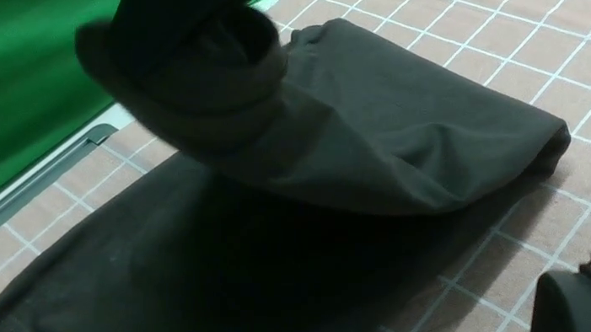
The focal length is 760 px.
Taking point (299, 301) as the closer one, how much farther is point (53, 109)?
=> Point (53, 109) is 16.1 cm farther back.
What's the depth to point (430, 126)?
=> Approximately 51.5 cm.
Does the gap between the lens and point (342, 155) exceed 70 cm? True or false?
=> False
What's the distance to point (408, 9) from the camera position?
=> The depth is 66.5 cm.
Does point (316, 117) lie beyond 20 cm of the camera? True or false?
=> True
